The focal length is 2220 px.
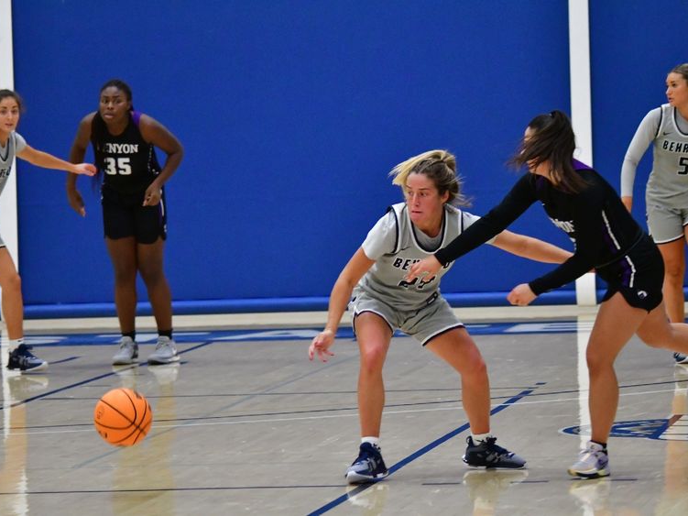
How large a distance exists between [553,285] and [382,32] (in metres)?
14.0

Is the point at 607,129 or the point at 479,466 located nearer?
the point at 479,466

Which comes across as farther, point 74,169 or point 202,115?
point 202,115

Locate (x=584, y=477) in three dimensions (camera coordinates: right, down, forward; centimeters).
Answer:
(97, 88, 894)

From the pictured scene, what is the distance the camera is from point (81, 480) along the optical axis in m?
9.71

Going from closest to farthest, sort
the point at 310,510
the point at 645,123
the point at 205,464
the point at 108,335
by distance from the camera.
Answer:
1. the point at 310,510
2. the point at 205,464
3. the point at 645,123
4. the point at 108,335

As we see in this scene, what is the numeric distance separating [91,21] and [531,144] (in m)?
14.7

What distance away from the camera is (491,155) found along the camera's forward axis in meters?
22.6

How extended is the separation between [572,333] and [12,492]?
9482 mm

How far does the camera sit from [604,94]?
22.2 m

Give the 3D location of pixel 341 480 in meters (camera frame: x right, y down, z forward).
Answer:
(-0.01, 0.94, 9.34)

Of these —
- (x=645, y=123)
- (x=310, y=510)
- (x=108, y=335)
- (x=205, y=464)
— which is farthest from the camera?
(x=108, y=335)

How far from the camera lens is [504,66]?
2246 centimetres

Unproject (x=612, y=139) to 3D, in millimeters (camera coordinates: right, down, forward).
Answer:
(2682, -1181, 22194)

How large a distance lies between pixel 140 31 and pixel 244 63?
117cm

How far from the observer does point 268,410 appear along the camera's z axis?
1288 cm

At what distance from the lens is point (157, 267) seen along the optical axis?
1680cm

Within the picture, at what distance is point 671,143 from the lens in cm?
1485

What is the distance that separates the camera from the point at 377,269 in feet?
33.2

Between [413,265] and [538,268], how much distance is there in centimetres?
1306

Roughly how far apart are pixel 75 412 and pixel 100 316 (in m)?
10.4

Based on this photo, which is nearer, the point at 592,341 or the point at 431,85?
the point at 592,341

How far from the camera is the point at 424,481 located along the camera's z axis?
30.2 feet
